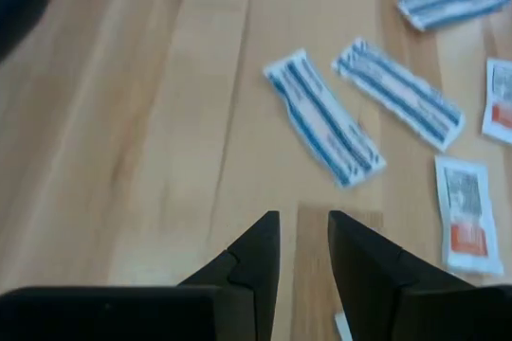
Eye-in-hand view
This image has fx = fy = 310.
(1) Turning the picture a quarter turn clockwise, is the white packet @ (470, 252) then above or below the narrow white-and-blue packet @ (363, 64)? Return JSON.
Solution: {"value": "below"}
(2) Would telling the robot to swing its gripper rightward in the camera frame send it away from it or toward it, with respect to the white packet @ (470, 252)? Return JSON.
Solution: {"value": "toward it"}
(3) Reading the picture downward from its upper edge, which comes last, the white packet @ (470, 252) or the narrow white-and-blue packet @ (363, 64)? Return JSON.
Solution: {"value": "the white packet"}
